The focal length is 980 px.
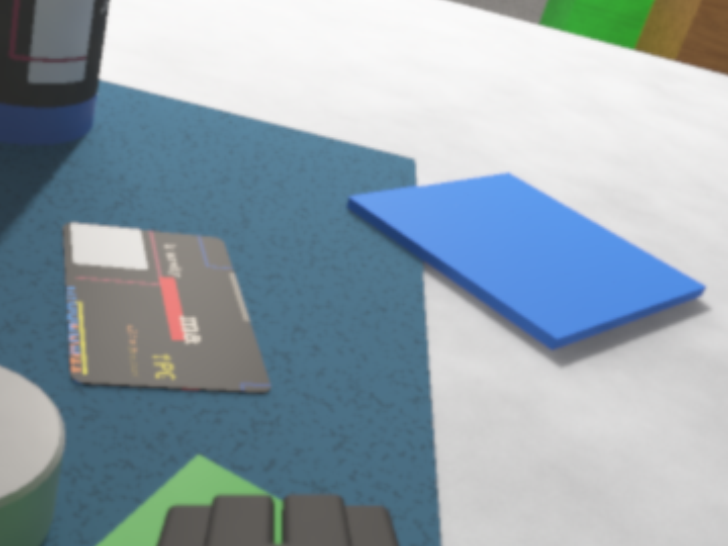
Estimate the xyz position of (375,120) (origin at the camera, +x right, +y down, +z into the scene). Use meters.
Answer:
(0.005, -0.076, 0.492)

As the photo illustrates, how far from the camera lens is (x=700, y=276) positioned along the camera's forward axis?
1.394 feet

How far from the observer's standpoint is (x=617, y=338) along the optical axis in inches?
13.93

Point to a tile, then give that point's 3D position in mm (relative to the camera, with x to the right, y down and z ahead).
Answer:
[528,255], at (62, -6, 381)

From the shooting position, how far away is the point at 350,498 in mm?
238

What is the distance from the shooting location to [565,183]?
48.3 centimetres

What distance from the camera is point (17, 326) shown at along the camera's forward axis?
261 mm

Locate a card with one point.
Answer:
(156, 312)

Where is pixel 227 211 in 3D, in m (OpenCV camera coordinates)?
(-0.050, -0.023, 0.357)

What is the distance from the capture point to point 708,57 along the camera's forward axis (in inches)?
82.27

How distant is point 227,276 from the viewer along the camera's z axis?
0.314m

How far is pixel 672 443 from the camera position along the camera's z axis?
30.3 cm
